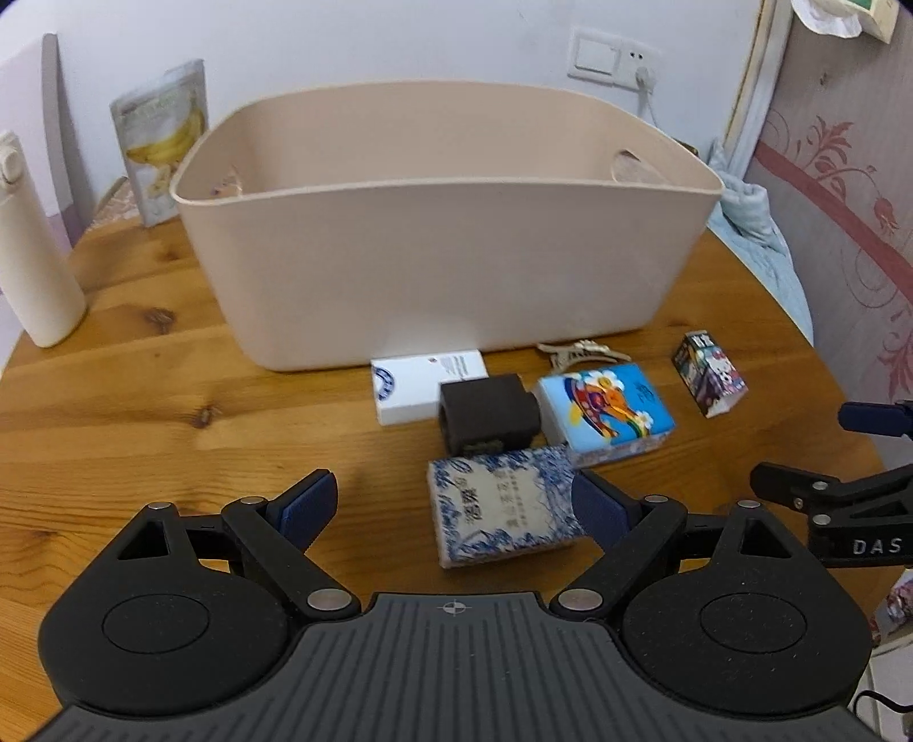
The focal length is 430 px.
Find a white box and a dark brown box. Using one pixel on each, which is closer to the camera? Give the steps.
White box: at (411, 385), depth ≈ 21.5 cm
Dark brown box: at (488, 413), depth ≈ 18.9 cm
Depths: 18.9 < 21.5
Closer: dark brown box
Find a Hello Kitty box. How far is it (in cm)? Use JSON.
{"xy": [708, 374], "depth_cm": 22.8}
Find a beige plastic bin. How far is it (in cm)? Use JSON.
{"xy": [439, 228], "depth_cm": 16.2}
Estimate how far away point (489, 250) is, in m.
0.176
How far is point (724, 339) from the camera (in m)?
0.282
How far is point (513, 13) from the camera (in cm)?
44.2
